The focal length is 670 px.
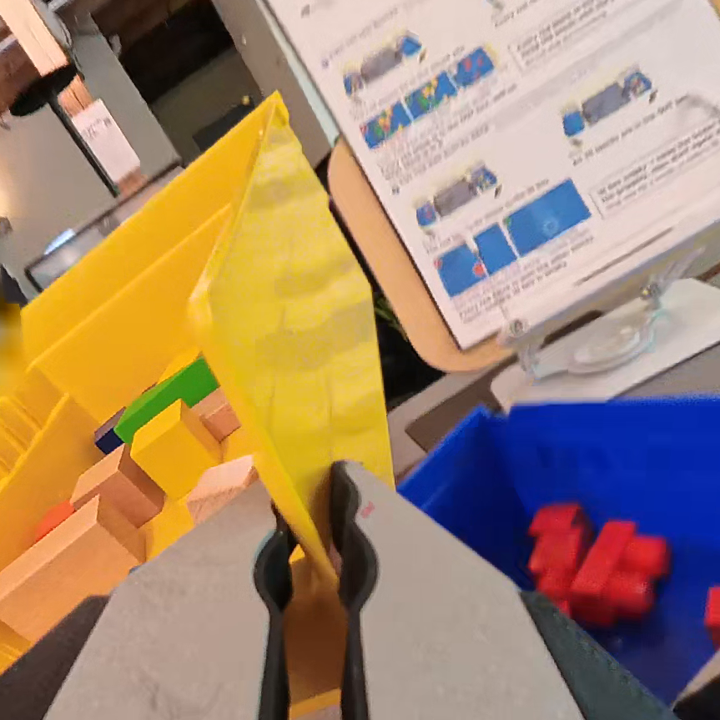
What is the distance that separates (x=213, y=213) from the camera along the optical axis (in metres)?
0.335

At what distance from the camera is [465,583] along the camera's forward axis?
0.306 feet

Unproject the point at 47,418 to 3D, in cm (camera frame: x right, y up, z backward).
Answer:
(-15.6, -3.1, -32.8)

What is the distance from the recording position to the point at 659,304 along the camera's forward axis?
72.5cm

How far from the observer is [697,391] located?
0.582 m

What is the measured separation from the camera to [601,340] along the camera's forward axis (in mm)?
729

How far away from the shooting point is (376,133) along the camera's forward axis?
24.98 inches

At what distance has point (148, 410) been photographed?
296mm

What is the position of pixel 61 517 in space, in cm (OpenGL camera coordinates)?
(-13.0, -6.9, -27.5)

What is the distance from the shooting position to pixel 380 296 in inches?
69.04

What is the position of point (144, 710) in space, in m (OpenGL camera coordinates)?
(-0.025, -0.040, -0.068)

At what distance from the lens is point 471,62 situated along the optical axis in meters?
0.634
